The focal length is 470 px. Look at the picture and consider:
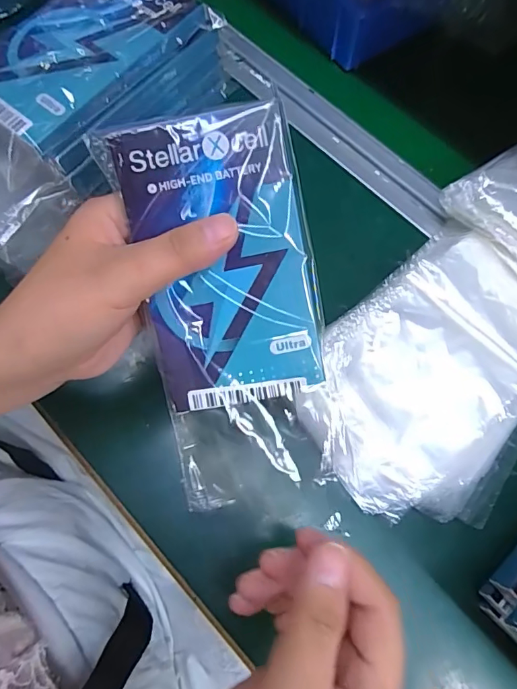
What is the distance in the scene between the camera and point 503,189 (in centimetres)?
32.2

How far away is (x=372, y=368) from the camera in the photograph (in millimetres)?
303

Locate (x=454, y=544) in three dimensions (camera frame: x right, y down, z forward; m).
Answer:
(0.121, 0.123, 0.290)

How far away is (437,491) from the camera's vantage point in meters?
0.289

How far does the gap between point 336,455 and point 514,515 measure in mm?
117

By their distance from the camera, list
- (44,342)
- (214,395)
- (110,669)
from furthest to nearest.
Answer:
(110,669) → (214,395) → (44,342)

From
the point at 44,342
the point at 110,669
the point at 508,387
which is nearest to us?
the point at 44,342

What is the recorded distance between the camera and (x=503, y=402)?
0.300 meters

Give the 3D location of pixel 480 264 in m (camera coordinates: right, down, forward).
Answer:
(0.156, -0.056, 0.330)

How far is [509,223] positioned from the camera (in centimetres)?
31.5

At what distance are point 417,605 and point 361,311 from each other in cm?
18.2

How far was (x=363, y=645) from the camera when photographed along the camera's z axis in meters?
0.187

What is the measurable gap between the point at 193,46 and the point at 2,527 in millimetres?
338

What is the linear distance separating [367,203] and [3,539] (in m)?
0.367

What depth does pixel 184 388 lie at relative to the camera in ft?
0.769

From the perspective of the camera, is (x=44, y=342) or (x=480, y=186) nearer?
(x=44, y=342)

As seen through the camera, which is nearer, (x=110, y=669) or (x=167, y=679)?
(x=110, y=669)

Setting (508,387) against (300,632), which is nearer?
(300,632)

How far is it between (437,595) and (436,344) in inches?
6.03

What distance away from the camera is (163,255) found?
0.667 feet

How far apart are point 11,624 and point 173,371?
14.2 cm

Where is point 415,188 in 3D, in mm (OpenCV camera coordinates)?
(129, -129, 386)

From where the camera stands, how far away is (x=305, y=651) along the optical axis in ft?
0.573
